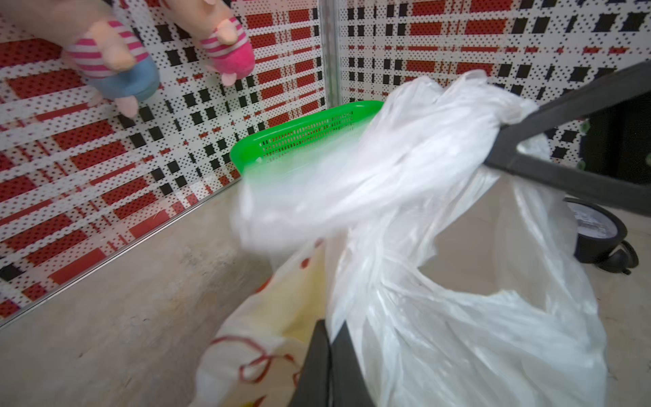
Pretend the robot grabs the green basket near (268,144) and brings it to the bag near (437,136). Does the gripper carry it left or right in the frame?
Right.

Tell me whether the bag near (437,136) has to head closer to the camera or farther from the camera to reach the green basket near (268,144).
Farther.

